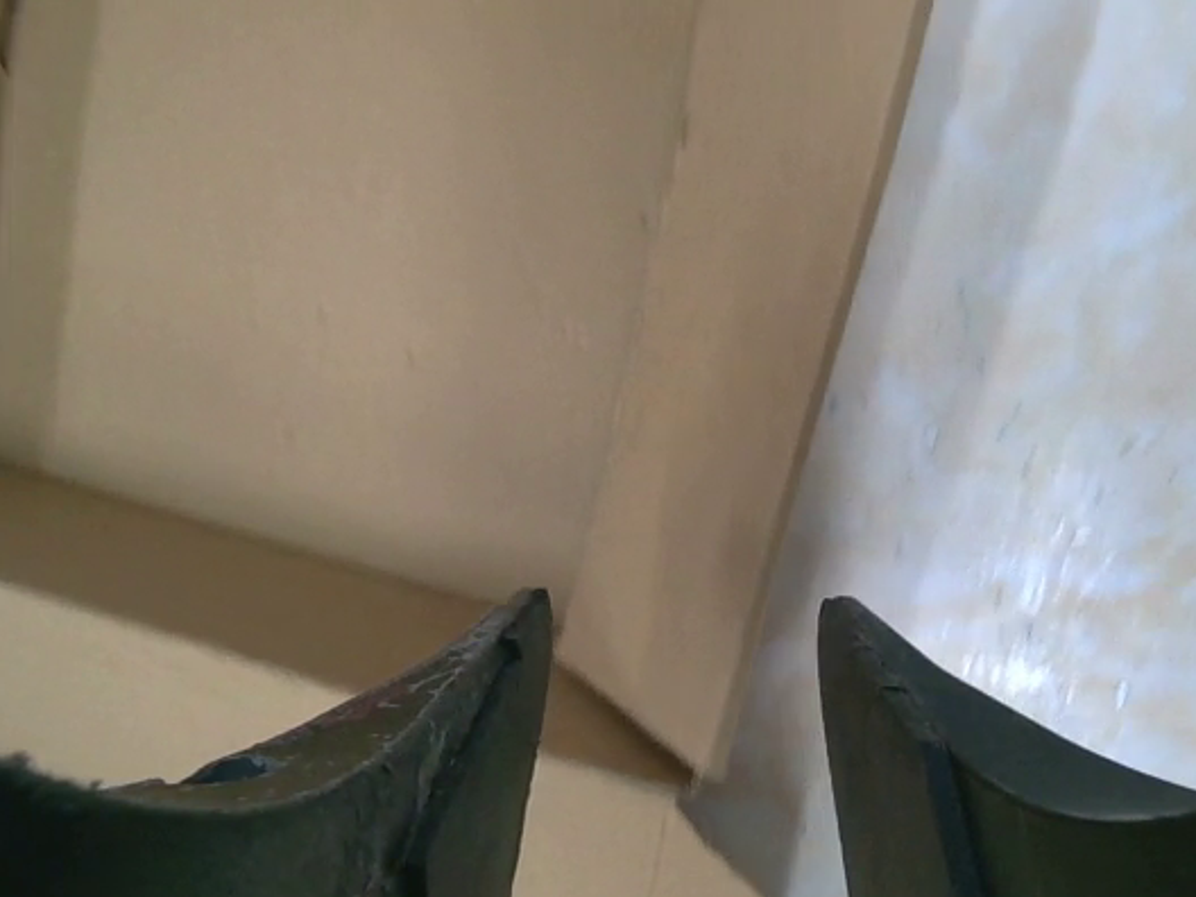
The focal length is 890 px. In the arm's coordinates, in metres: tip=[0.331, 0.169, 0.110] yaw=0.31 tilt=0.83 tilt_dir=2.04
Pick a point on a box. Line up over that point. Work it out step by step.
Box: pixel (417, 282)
Going straight down, the gripper lands at: (738, 559)
Gap right in the picture: about -0.090 m
Gap up in the picture: about 0.076 m
Picture right, in the arm's axes = (cos(yaw), sin(yaw)) = (cos(0.31), sin(0.31)) = (0.952, 0.305)
Picture up, in the arm's axes = (-sin(yaw), cos(yaw)) = (-0.305, 0.952)
Move = gap right * picture right + gap up * picture up = -0.090 * (0.952, 0.305) + 0.076 * (-0.305, 0.952) = (-0.109, 0.045) m
New position = tip + move = (0.331, 0.169) + (-0.109, 0.045) = (0.222, 0.214) m
Length of the move = sqrt((-0.109)^2 + 0.045^2) = 0.118 m
Lined up before the move (within 0.02 m)? 0.118 >= 0.02, so no
